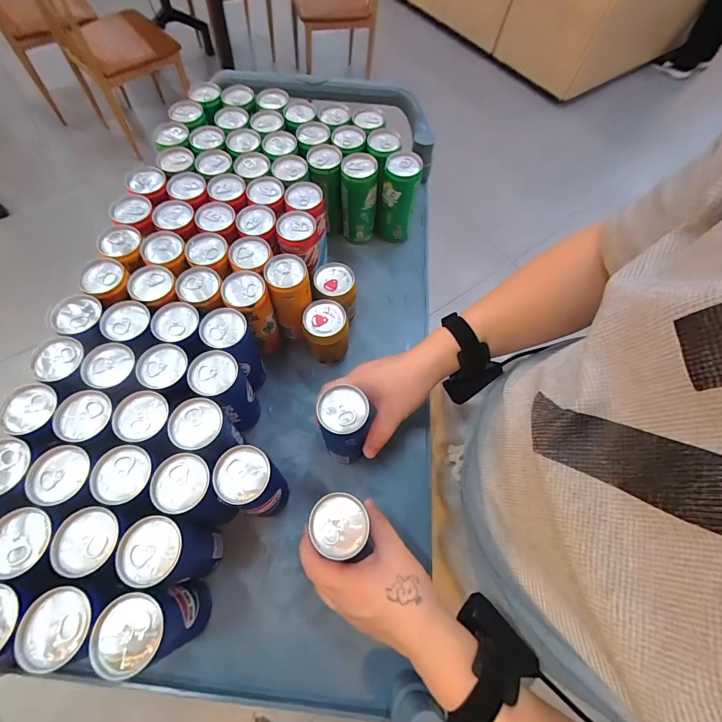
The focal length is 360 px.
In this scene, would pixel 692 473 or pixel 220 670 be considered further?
pixel 220 670

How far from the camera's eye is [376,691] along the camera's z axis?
38.6 centimetres

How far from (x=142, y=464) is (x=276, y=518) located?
0.598 ft

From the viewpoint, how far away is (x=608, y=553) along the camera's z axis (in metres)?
0.238

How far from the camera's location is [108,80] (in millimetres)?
1860

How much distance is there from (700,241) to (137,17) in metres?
2.846

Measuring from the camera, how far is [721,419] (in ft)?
0.655

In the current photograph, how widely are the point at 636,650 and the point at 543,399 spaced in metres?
0.161

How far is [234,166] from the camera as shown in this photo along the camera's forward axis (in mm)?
503

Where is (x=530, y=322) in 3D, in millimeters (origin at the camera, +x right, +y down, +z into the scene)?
(182, -44, 401)

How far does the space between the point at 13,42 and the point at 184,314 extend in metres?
2.500

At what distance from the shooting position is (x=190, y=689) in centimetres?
36.5

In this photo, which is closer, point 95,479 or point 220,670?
point 95,479

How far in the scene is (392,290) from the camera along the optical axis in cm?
62.5

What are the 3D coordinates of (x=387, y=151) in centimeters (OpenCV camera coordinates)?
(3.8, -32.8, 54.7)

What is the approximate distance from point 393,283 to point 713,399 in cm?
47.2

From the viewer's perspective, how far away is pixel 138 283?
1.383 ft

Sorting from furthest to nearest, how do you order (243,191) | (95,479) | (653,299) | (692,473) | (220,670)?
(243,191) > (220,670) > (95,479) > (653,299) > (692,473)

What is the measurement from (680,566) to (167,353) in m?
0.441

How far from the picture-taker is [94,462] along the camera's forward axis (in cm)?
33.2

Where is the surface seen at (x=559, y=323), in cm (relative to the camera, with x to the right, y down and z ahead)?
(20.9, -4.2, 39.4)

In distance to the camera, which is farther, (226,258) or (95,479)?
(226,258)

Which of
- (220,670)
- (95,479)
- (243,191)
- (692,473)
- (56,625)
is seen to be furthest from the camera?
(243,191)
